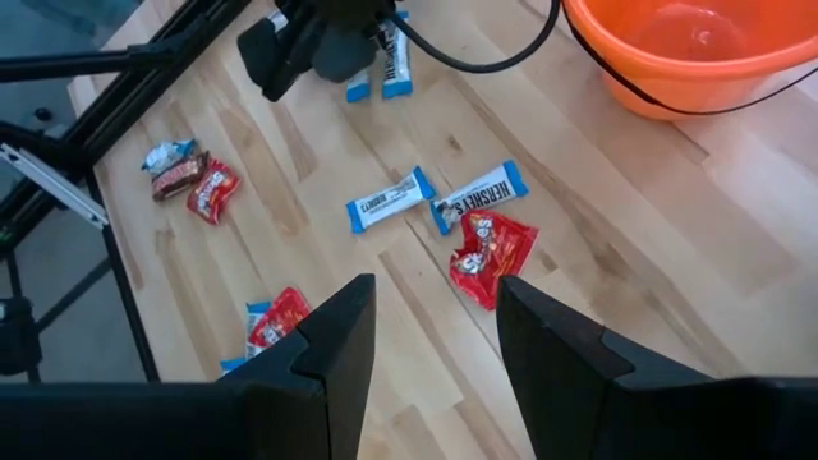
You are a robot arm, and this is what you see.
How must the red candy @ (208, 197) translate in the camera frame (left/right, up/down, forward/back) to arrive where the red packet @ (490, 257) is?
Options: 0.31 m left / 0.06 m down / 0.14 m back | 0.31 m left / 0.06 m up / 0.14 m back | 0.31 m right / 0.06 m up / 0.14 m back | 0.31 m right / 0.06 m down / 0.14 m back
0.31 m right / 0.06 m down / 0.14 m back

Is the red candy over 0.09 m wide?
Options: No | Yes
No

